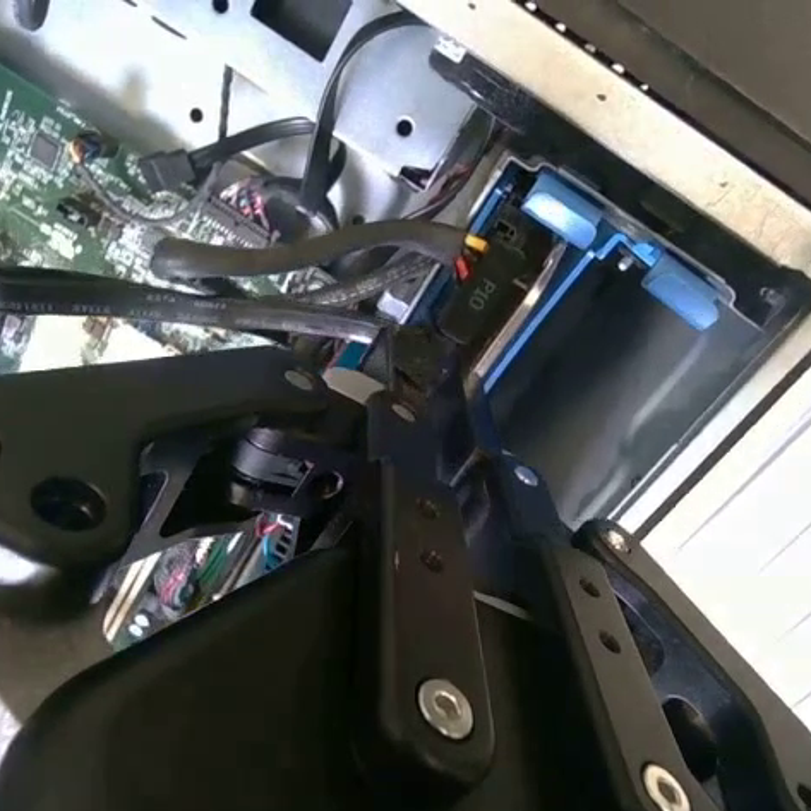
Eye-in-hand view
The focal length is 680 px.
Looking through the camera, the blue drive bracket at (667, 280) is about 14 cm away.
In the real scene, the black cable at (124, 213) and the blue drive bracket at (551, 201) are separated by 22 cm, point to point.
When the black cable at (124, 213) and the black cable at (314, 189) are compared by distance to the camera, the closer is the black cable at (314, 189).
